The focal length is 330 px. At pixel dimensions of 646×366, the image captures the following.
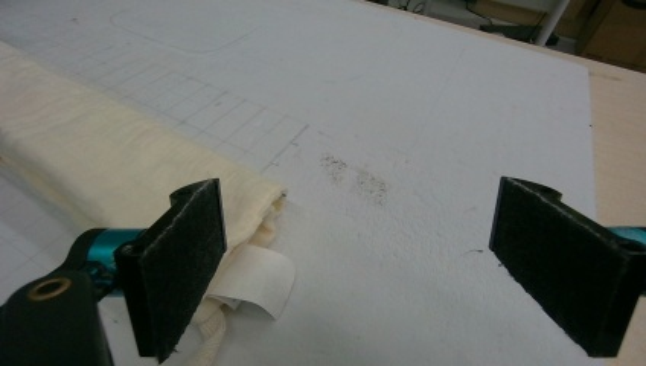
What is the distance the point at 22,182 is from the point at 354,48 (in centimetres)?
29.0

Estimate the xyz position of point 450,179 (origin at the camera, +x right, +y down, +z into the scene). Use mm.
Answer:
(84, -2, 218)

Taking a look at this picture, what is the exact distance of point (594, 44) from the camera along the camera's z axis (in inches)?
70.35

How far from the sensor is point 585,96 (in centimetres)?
30.5

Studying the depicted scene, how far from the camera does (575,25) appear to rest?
1.916 metres

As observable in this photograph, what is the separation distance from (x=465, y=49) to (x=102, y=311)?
1.264ft

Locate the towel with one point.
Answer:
(93,160)

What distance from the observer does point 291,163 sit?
0.218 meters

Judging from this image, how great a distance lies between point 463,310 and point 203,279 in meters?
0.127

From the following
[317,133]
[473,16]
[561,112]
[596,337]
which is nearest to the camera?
[596,337]

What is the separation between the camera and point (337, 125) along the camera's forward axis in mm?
249

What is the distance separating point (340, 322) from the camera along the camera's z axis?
0.150m

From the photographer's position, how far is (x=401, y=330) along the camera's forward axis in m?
0.150

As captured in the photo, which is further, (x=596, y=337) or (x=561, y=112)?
(x=561, y=112)

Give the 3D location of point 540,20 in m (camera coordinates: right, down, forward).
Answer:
(1.281, -0.954, 1.935)

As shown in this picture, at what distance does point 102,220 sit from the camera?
6.59 inches

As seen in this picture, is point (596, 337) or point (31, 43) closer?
point (596, 337)

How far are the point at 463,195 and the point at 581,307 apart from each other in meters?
0.146
